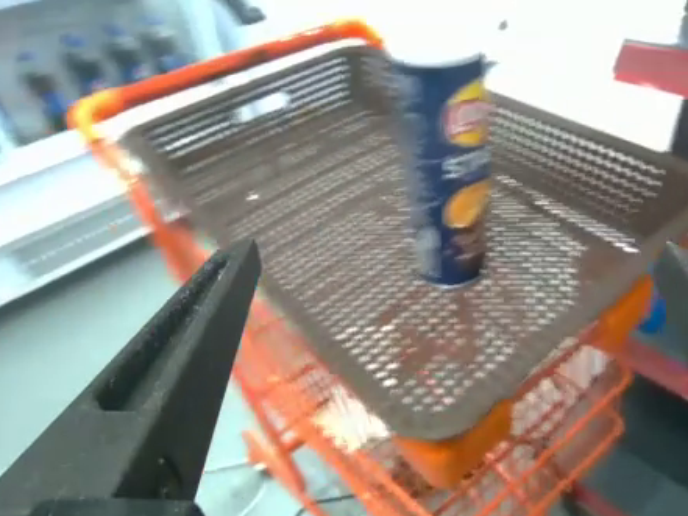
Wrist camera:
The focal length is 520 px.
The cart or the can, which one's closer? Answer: the can
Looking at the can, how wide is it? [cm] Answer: roughly 5.9cm
